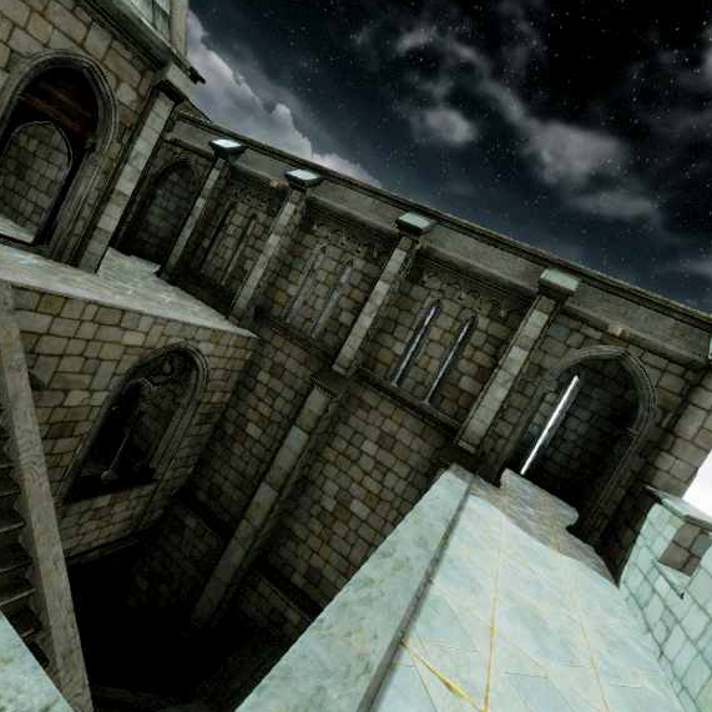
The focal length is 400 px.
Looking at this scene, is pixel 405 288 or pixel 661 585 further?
pixel 405 288

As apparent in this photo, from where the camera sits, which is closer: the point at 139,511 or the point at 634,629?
the point at 634,629

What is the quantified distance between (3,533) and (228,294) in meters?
8.41

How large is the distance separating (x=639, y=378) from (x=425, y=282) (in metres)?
5.15

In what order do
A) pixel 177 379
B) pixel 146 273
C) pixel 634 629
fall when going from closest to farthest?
pixel 634 629 → pixel 177 379 → pixel 146 273

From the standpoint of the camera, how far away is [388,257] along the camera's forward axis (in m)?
10.2

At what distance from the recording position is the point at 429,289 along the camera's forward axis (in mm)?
10173

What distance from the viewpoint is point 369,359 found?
10.6 metres

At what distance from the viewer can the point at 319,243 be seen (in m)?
11.5

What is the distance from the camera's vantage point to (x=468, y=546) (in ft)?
17.1

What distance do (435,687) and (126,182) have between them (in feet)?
33.5

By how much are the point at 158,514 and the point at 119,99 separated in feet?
34.7

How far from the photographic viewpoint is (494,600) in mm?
4242

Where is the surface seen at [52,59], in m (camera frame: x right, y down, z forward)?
(-5.22, -5.14, 7.00)

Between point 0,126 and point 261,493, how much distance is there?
29.5ft

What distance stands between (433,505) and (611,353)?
5.50 meters

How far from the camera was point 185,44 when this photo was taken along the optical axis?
29.5 ft

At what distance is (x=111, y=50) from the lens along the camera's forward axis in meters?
7.58

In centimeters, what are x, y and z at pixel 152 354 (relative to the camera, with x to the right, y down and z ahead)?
(-441, -4, 887)

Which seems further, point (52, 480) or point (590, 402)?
point (590, 402)

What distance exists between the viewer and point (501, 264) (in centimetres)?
947

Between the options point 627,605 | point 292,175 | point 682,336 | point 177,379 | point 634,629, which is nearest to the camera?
point 634,629

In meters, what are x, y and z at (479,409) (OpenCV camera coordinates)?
(2.85, 1.22, 9.07)
